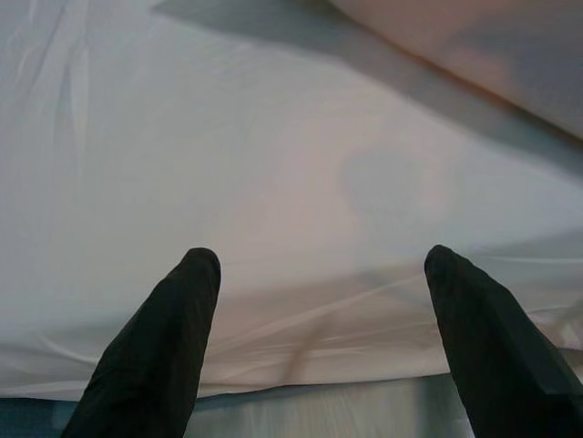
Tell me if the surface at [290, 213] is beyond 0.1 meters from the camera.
yep
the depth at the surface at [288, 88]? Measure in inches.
9.7
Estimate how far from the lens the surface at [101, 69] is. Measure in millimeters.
312
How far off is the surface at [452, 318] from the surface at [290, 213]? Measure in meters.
0.122
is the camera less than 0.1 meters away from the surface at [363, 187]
nope
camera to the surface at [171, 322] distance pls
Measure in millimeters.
72
